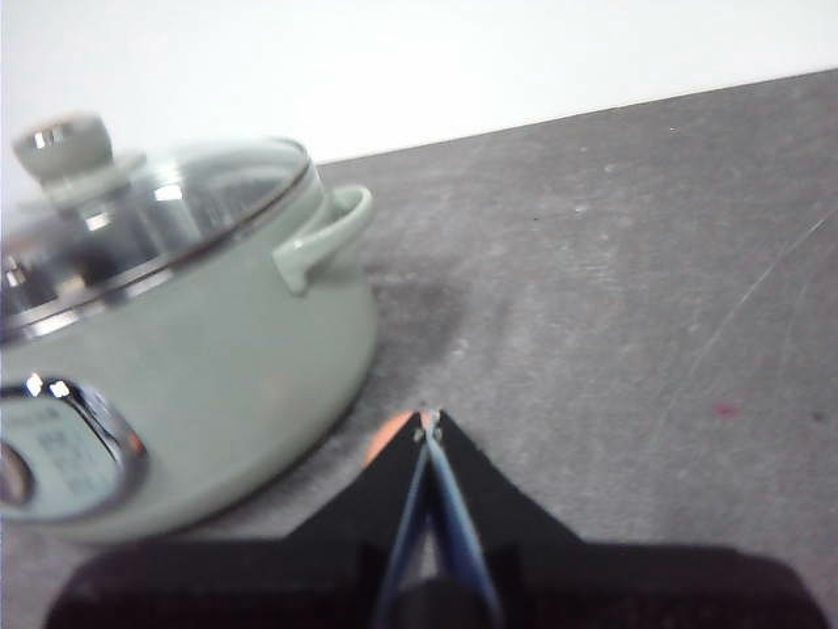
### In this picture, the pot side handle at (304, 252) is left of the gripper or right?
left

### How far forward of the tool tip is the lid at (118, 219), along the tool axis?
20.5 centimetres

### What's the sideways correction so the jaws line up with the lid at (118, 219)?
16.9 centimetres to the left

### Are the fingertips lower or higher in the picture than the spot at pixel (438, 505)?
higher

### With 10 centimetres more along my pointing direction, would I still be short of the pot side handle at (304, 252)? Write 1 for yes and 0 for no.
1

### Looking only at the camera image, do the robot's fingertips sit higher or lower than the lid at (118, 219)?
lower

